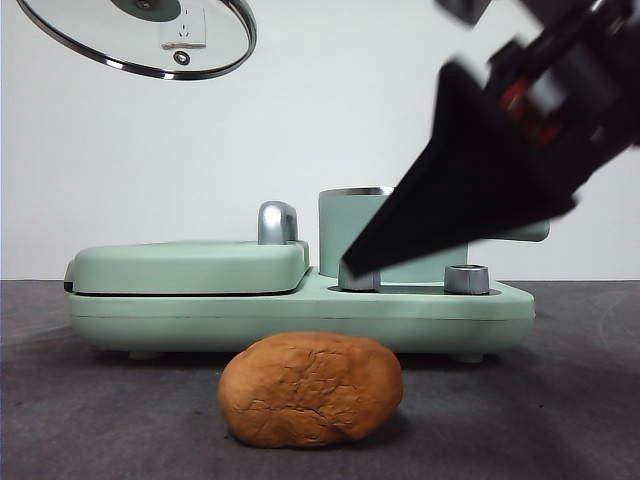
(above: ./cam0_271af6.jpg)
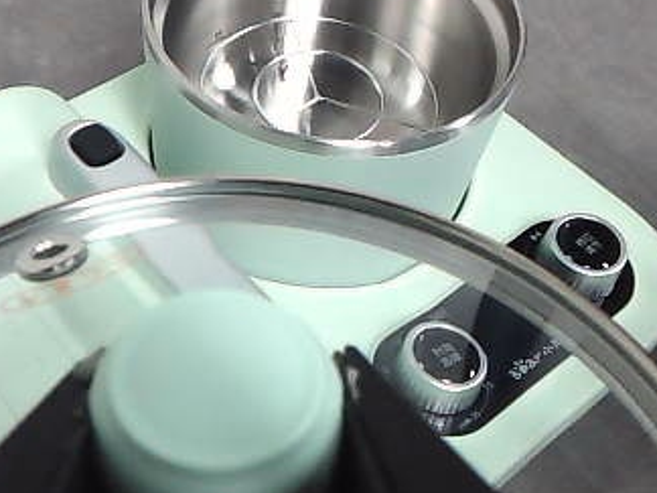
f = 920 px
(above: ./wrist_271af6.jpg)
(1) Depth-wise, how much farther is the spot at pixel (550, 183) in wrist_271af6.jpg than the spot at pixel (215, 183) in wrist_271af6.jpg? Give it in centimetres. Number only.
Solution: 26.0
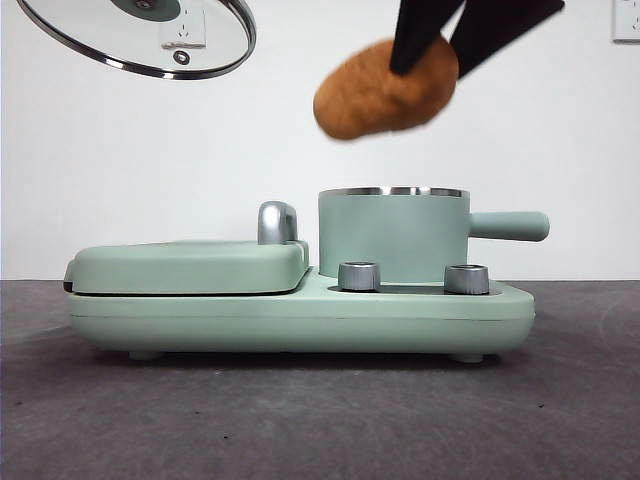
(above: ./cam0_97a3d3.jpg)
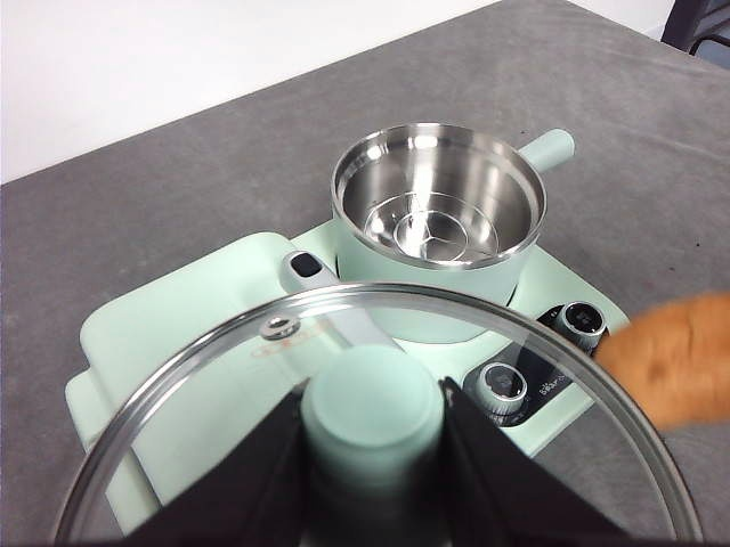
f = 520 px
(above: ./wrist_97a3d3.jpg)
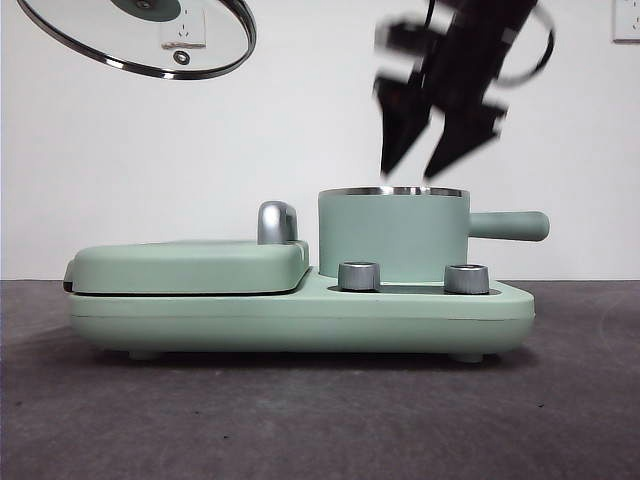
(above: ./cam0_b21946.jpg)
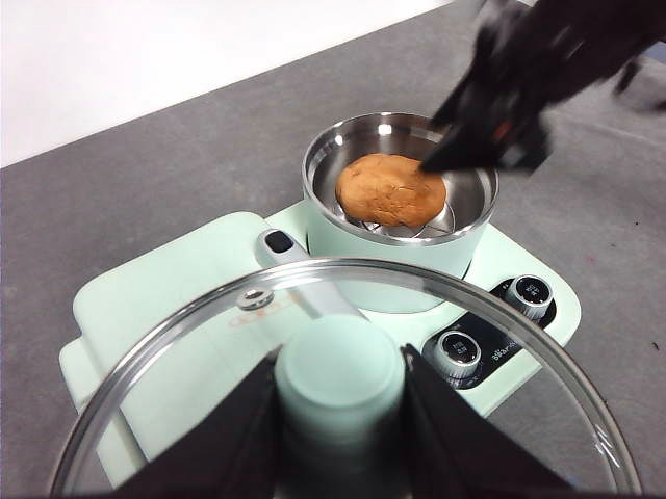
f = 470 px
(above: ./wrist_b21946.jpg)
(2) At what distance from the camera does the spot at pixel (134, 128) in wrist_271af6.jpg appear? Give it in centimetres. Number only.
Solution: 44.3
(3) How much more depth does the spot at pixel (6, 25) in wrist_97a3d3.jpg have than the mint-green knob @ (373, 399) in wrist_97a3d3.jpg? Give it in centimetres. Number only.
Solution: 39.0
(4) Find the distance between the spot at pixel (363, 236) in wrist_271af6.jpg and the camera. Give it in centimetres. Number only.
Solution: 19.0
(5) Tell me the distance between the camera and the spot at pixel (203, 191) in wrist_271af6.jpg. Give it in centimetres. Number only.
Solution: 18.6
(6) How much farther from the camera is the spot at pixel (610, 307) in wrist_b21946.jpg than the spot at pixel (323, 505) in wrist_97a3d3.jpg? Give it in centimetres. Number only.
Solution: 36.2
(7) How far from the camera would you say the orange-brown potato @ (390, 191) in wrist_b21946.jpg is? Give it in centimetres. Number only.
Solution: 37.9
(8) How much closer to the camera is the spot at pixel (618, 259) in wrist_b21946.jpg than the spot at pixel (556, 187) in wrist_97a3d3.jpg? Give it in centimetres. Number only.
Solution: 9.1
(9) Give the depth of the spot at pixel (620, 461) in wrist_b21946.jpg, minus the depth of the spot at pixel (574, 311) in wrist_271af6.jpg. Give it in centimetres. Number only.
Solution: -4.2
